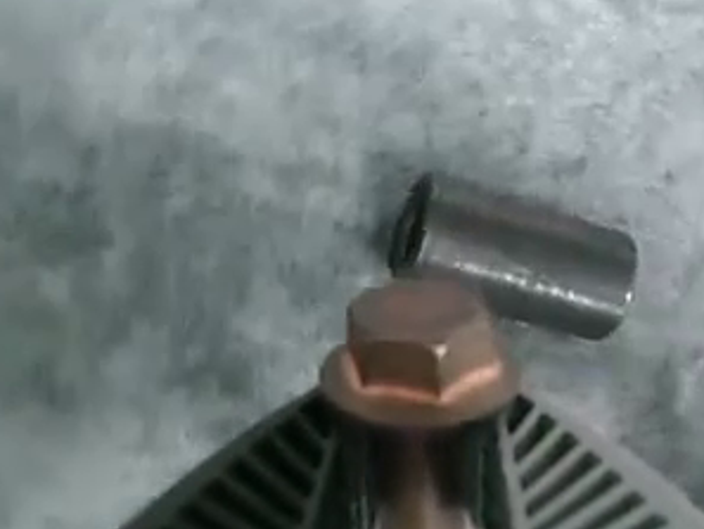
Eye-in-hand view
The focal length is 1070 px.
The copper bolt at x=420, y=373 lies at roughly 0.11 m from the camera.
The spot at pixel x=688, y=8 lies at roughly 0.19 m from the camera.
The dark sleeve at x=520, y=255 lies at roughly 0.16 m from the camera.
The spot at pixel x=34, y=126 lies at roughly 0.16 m from the camera.
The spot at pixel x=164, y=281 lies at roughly 0.16 m from the camera.
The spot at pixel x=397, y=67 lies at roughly 0.17 m from the camera.
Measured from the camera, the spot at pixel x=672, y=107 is 0.19 m away.
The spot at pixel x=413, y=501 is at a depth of 0.11 m.
